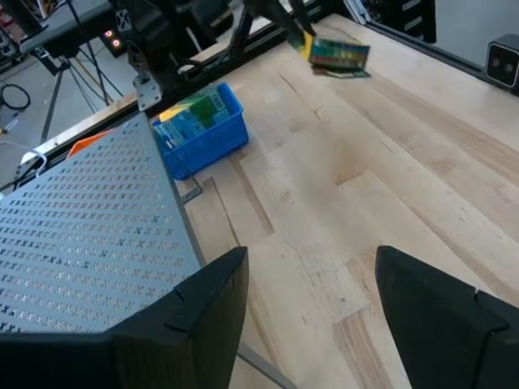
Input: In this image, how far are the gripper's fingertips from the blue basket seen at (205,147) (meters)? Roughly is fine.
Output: 0.41 m
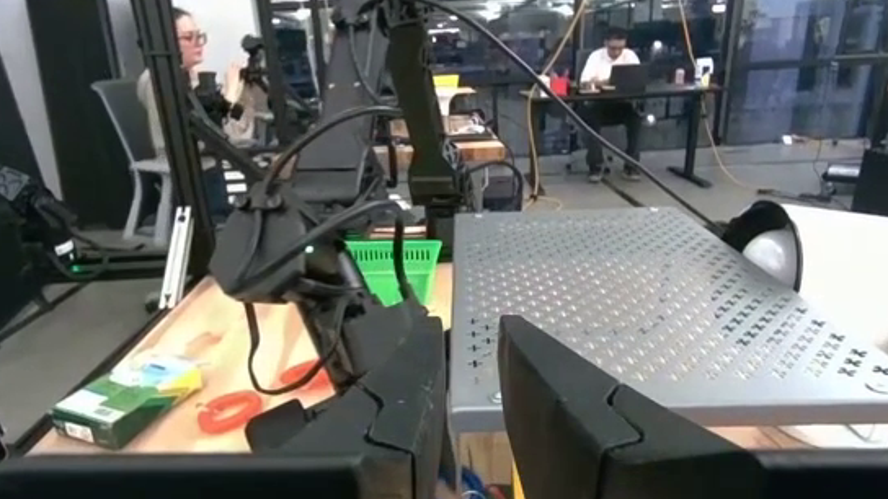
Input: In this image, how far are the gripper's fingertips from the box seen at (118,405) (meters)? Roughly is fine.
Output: 0.44 m
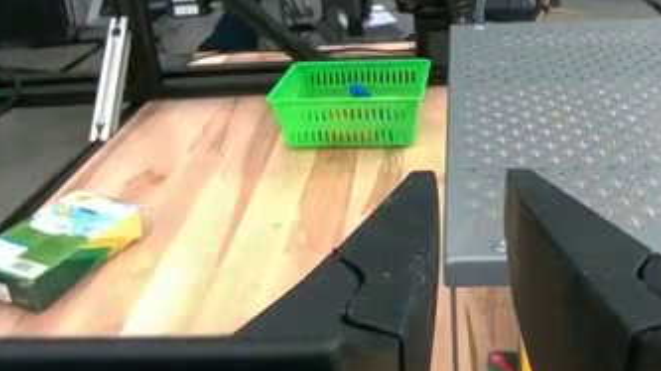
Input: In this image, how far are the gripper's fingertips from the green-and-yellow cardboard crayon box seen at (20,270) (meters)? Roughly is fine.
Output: 0.43 m
